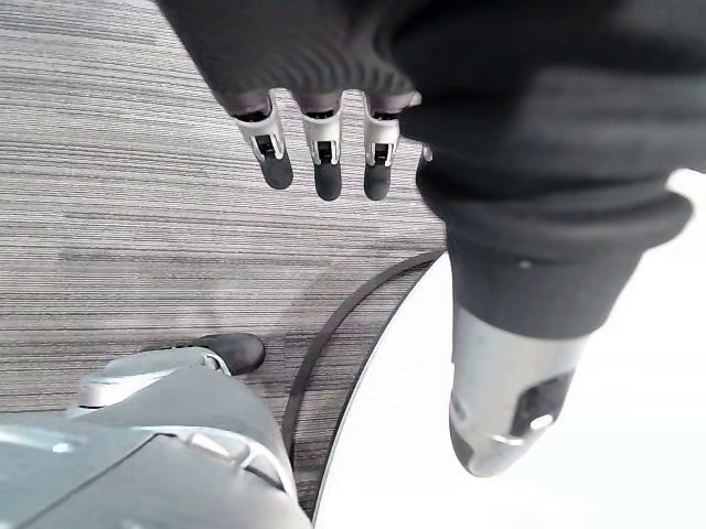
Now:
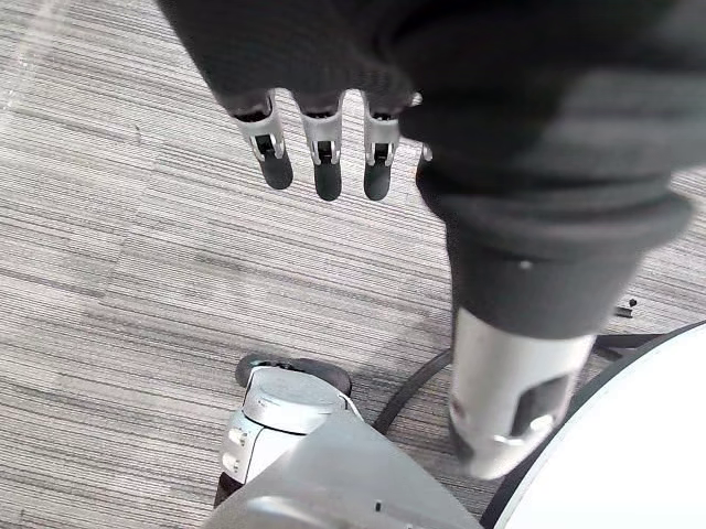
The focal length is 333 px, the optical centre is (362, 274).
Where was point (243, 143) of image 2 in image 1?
[86, 123]
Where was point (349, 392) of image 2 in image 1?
[263, 356]
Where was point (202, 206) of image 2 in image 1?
[54, 200]
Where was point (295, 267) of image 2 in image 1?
[178, 245]
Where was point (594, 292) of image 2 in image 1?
on the gripper
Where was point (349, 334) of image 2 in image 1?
[253, 301]
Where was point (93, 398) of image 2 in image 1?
out of view
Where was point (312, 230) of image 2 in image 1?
[189, 204]
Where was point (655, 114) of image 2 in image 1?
on the gripper
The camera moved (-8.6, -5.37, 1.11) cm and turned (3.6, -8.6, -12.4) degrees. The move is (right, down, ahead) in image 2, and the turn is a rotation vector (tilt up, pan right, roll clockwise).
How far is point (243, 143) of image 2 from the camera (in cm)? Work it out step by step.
Same point in image 1: (86, 123)
Lens distortion: small
Corrected for the turn = (86, 123) rotated by (-3.6, 8.6, 12.4) degrees = (198, 117)
Parallax in x = 198 − 243 = -45 px
Pixels from centre = 198 − 362 = -164 px
Depth = (focal length × move right − pixels from centre × move ahead) ÷ parallax = (333 × (-8.6) − (-164) × 1.11) ÷ (-45) = (-2863.8 − (-182.04)) ÷ (-45) = -2681.76 ÷ (-45) = 59.6 cm
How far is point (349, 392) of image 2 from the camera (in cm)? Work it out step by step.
Same point in image 1: (263, 356)
Lens distortion: small
Corrected for the turn = (263, 356) rotated by (-3.6, 8.6, 12.4) degrees = (297, 357)
Parallax in x = 297 − 349 = -52 px
Pixels from centre = 297 − 362 = -65 px
Depth = (focal length × move right − pixels from centre × move ahead) ÷ parallax = (333 × (-8.6) − (-65) × 1.11) ÷ (-52) = (-2863.8 − (-72.15)) ÷ (-52) = -2791.65 ÷ (-52) = 53.7 cm
